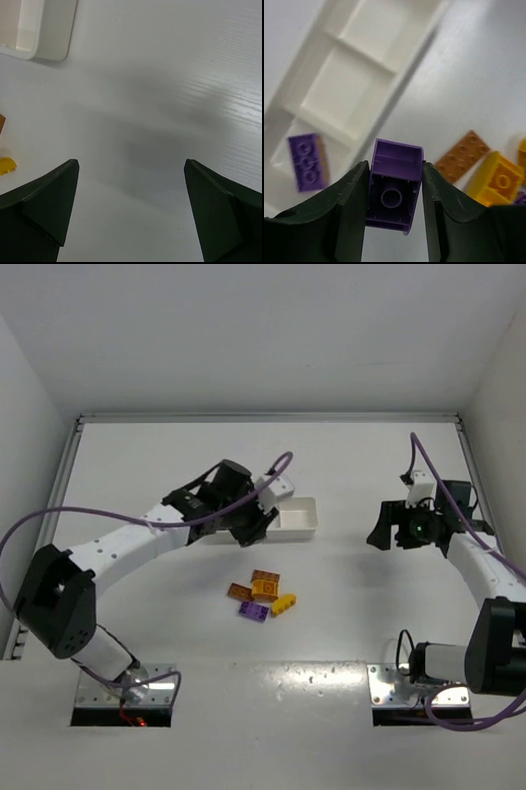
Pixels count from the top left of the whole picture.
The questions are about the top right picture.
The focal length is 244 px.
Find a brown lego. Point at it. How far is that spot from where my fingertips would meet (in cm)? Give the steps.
Where the fingertips would meet: pixel (395, 167), depth ≈ 14.9 cm
Brown lego: pixel (462, 156), depth ≈ 27.4 cm
Forward = object depth - fingertip depth = 27.4 - 14.9 = 12.5 cm
Right of the fingertips ≈ 7.0 cm
Down from the fingertips ≈ 0.4 cm
Total distance = √(forward² + right² + down²) = √(12.5² + 7.0² + 0.4²) = 14.3 cm
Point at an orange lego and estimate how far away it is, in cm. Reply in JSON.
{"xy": [497, 180], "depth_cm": 24.0}
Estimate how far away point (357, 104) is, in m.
0.275
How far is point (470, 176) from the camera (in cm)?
28.0
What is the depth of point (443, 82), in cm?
27.2
